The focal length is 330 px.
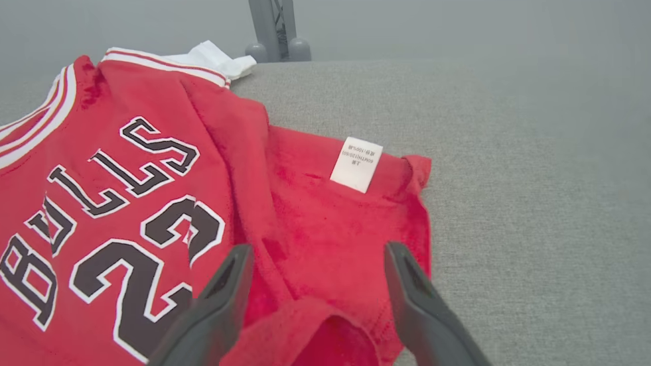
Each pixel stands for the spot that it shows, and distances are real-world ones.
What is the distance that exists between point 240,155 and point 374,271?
112 millimetres

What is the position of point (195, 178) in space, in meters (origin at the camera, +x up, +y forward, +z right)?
(0.003, 0.214, -0.087)

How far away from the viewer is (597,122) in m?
0.275

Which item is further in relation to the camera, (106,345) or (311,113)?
(311,113)

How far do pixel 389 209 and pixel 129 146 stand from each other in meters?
0.193

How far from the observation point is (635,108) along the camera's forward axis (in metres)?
0.294

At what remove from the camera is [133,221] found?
7.87 inches

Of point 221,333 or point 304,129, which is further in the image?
point 304,129

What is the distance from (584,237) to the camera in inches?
8.07

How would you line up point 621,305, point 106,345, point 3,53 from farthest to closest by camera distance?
point 3,53
point 621,305
point 106,345

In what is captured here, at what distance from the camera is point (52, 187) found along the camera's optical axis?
0.723 feet

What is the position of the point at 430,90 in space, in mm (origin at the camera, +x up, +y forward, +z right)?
(82, 298, 93)

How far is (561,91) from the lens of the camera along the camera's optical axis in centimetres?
30.2

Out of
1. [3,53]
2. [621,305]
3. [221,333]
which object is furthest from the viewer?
[3,53]

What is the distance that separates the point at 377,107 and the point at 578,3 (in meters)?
0.461

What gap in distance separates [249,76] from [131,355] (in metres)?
0.253

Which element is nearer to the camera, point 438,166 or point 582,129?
point 438,166

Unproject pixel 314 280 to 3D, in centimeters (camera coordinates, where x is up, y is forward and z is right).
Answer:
(-5.4, 17.9, -0.6)

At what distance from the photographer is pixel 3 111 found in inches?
11.45

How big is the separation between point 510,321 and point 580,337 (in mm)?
36

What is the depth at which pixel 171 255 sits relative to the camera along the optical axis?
0.185 metres

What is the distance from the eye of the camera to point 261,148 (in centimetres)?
21.5

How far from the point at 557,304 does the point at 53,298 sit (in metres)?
0.283
